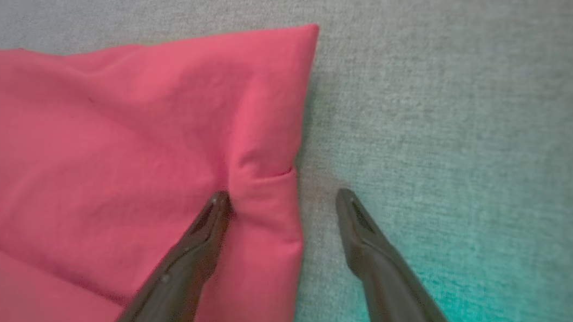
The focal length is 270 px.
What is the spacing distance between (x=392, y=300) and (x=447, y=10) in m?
0.101

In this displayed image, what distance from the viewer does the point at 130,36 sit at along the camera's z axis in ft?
0.471

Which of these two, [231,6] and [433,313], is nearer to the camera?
[433,313]

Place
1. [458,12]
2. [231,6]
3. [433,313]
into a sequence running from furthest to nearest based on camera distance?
[231,6] → [458,12] → [433,313]

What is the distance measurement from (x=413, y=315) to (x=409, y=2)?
0.108 metres

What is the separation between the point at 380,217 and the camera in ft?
0.301

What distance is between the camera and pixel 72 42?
16.1 centimetres

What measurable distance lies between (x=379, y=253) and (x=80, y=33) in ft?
0.668

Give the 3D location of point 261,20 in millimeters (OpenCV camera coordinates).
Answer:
(-11, -61, 119)

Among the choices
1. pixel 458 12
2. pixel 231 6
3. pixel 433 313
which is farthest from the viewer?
pixel 231 6

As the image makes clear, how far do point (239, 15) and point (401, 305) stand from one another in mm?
127

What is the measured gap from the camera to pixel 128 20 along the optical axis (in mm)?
148

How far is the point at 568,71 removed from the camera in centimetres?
8.4

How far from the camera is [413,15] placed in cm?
10.3

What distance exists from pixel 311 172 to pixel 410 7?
0.073m

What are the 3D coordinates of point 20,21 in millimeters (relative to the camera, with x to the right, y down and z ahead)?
(-206, -109, 196)

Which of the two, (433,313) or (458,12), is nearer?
(433,313)

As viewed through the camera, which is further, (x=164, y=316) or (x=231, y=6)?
(x=231, y=6)

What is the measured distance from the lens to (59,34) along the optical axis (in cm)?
16.9

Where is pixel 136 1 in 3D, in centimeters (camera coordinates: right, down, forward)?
(-8.4, -9.0, 15.0)

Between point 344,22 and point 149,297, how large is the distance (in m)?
0.118

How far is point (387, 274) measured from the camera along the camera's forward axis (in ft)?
0.221

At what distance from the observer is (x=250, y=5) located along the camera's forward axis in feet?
0.403
